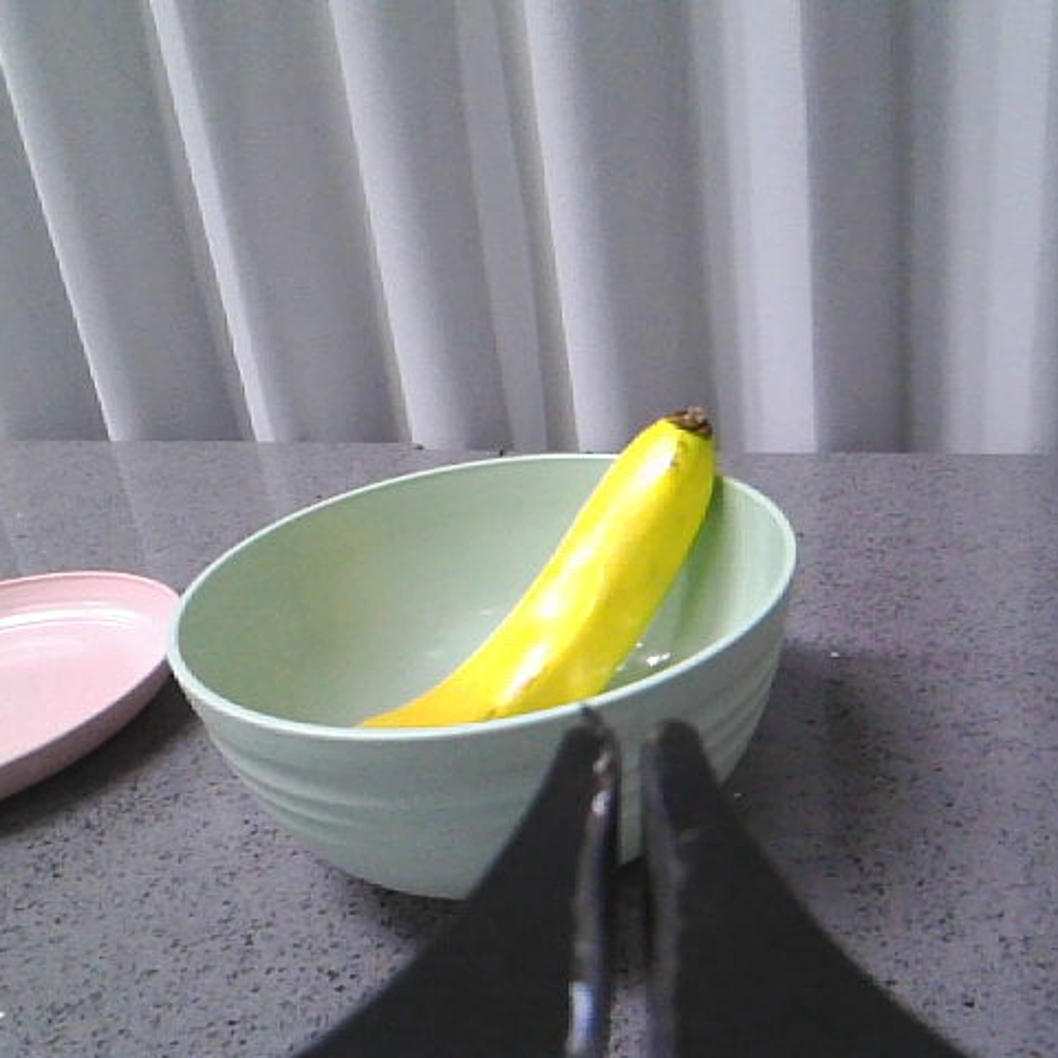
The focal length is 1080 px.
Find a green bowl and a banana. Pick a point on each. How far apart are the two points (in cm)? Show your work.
Green bowl: at (347, 761), depth ≈ 26.1 cm
Banana: at (578, 589), depth ≈ 37.5 cm
Difference across the image ≈ 6.1 cm
Depth difference = 37.5 − 26.1 = 11.4 cm
Straight-line distance = √(difference across the image² + depth difference²) = √(6.1² + 11.4²) = 12.9 cm
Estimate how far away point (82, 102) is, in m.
0.76
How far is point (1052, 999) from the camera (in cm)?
28.4
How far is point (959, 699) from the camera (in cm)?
41.5
